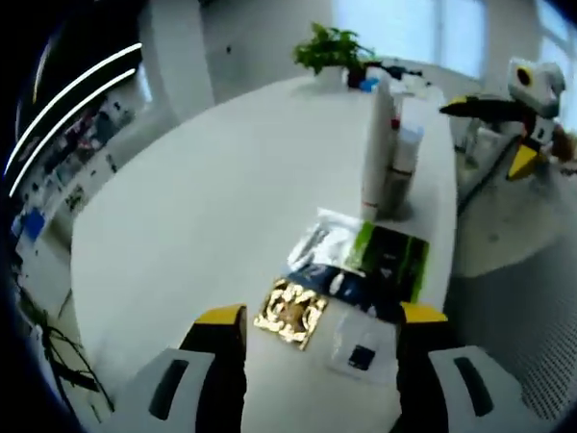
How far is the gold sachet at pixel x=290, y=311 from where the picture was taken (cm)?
Depth: 20.0 centimetres.

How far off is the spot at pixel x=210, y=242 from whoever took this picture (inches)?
Around 11.4 inches.

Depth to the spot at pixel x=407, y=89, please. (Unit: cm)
The camera is 78.5 centimetres from the spot at pixel x=407, y=89.

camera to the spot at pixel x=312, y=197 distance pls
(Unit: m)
Depth: 0.318 metres.

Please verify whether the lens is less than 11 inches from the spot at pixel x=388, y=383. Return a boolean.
true

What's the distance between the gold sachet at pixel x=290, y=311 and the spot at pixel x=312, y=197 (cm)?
It's about 17.8 centimetres.

